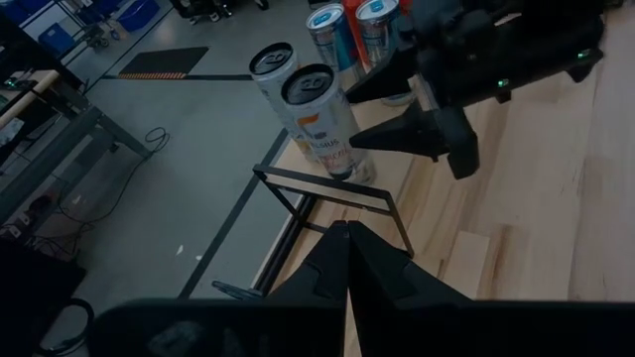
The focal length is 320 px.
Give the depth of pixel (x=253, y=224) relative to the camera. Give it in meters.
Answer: Approximately 1.73 m.
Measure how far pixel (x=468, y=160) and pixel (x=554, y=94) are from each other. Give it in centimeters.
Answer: Estimated: 44 cm.
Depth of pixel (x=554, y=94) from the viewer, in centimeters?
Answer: Roughly 54 cm.
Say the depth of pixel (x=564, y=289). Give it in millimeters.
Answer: Depth: 384 mm.
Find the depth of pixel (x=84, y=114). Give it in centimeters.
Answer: Estimated at 212 cm.
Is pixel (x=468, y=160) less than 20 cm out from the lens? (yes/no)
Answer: no
